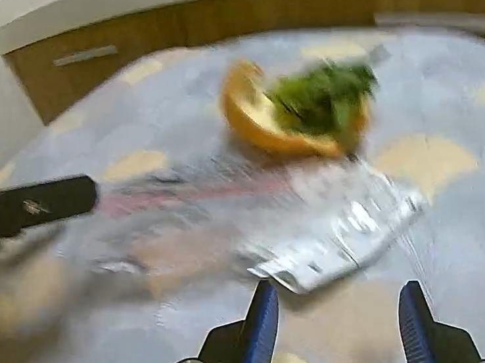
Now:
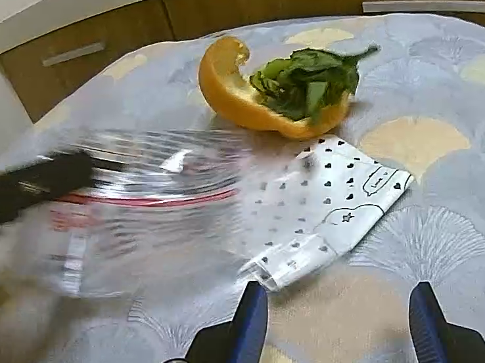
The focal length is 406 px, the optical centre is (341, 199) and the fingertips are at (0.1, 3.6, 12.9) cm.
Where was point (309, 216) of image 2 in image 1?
[324, 228]
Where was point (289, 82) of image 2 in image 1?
[309, 103]
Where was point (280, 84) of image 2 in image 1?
[300, 104]
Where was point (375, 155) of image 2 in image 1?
[388, 173]
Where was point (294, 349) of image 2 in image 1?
[310, 354]
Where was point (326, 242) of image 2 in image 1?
[339, 253]
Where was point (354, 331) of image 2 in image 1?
[369, 339]
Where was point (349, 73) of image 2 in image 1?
[363, 91]
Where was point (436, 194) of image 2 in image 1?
[445, 212]
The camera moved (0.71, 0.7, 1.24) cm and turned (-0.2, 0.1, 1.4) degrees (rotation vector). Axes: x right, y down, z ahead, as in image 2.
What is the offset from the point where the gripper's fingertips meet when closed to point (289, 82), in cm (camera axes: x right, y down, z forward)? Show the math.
Match in image 1: (309, 103)
Lens distortion: too large to triangulate
Depth by eye ≈ 19.8 cm
Right of the camera ≈ -2.6 cm
Down from the camera ≈ -5.9 cm
From the fingertips = (right, down, depth) − fingertips = (-2.6, -5.9, 19.8) − (0.1, 3.6, 12.9) = (-2.7, -9.5, 6.9) cm
Would the fingertips close on that exact spot? no
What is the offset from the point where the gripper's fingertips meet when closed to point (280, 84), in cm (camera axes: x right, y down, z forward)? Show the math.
Match in image 1: (300, 104)
Lens distortion: small
With the camera's turn undone = (300, 104) rotated by (0.2, -0.1, -1.4) degrees = (297, 104)
Parallax in y = 104 − 84 = 20 px
Pixels from centre = 104 − 199 = -95 px
Depth = (focal length × move down − pixels from centre × move ahead) / parallax = (406 × 0.7 − (-95) × 1.24) / 20 = (284.2 − (-117.8)) / 20 = 402 / 20 = 20.1 cm
Right of the camera ≈ -3.1 cm
Down from the camera ≈ -5.9 cm
From the fingertips = (right, down, depth) − fingertips = (-3.1, -5.9, 20.1) − (0.1, 3.6, 12.9) = (-3.2, -9.5, 7.2) cm
Would the fingertips close on that exact spot? no
